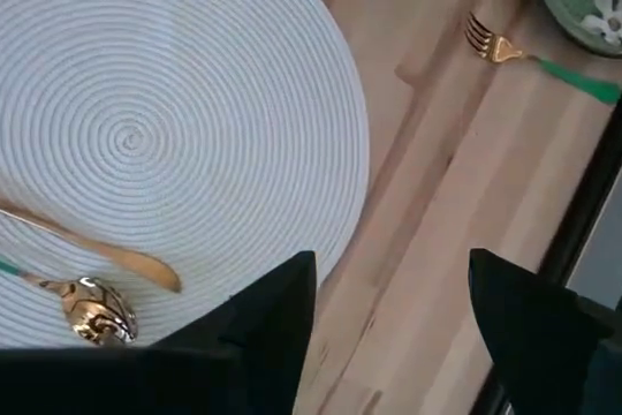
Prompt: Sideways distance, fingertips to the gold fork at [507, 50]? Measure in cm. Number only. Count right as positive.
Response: 13.4

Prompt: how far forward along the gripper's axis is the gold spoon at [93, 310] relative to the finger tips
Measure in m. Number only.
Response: 0.122

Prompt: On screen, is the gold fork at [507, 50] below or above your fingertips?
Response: above

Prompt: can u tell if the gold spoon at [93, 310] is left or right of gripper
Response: left

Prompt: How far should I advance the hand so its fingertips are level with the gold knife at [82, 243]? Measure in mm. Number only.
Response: 148

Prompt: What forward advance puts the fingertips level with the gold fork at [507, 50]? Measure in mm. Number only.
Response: 289

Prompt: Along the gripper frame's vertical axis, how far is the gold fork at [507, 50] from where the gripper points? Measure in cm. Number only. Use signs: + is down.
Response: -7.3

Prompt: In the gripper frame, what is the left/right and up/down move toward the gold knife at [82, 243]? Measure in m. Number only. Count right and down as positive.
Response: (-0.210, 0.063)

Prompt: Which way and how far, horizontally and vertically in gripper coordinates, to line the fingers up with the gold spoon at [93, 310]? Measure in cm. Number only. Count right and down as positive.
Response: (-19.4, 10.2)

